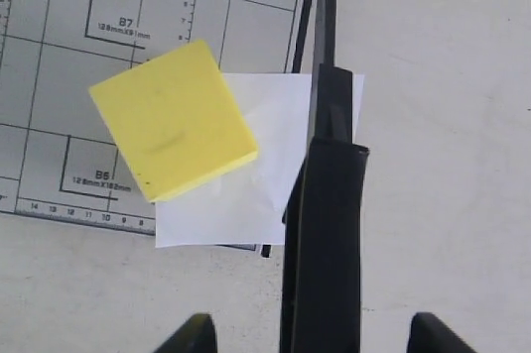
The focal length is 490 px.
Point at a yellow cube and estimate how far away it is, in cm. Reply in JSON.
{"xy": [171, 113], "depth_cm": 23.9}
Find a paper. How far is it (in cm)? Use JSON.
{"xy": [236, 208], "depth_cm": 29.9}
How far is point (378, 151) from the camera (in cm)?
35.4
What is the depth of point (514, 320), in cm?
37.3
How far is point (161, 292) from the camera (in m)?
0.338
